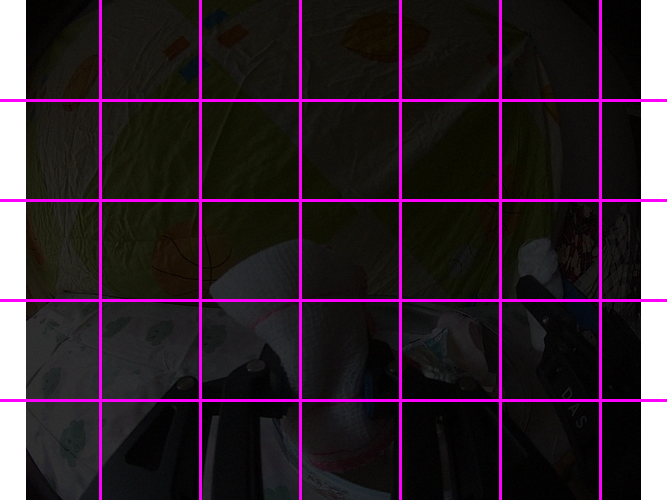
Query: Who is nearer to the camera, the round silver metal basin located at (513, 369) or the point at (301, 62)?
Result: the round silver metal basin located at (513, 369)
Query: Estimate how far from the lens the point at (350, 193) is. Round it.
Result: roughly 12 inches
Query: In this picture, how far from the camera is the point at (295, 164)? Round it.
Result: roughly 11 inches
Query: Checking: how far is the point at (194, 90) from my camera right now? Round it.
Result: roughly 8 inches
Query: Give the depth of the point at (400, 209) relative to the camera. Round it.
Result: roughly 14 inches
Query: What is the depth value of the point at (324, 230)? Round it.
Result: roughly 13 inches
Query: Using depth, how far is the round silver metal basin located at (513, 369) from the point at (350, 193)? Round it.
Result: roughly 12 inches
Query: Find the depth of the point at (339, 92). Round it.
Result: roughly 10 inches
